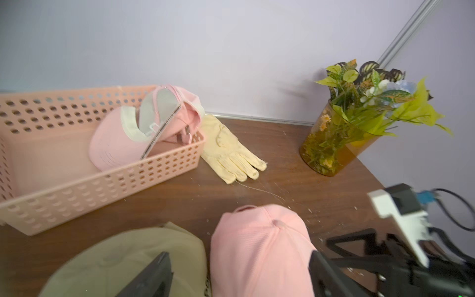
Operator: Using screen coordinates where y increases downward, is the dy needed to move a cursor from the pink cap at pixel (263, 248) to the cream glove positive or negative?
A. negative
B. positive
Robot: A
Operator: A rope from the camera is just long enough to reach the pink cap at pixel (263, 248). Would it reach the cream glove too?
A. no
B. yes
Robot: A
